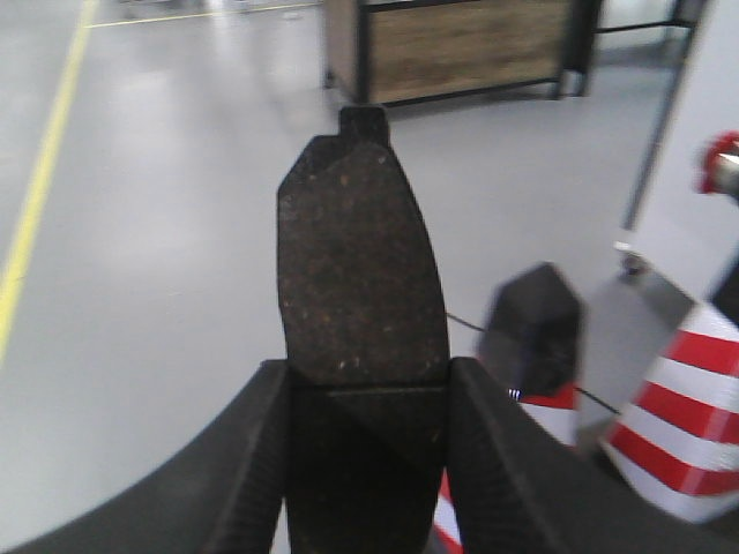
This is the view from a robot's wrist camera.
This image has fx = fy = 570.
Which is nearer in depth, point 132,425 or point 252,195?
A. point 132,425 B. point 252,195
A

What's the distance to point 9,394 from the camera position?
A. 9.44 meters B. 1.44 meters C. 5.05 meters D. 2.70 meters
B

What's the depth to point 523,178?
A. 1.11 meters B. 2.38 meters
B

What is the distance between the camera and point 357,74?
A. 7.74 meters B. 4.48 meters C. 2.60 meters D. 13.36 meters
C

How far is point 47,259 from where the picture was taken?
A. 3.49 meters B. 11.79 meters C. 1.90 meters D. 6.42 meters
C

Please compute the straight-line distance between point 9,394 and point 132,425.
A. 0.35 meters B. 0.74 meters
A

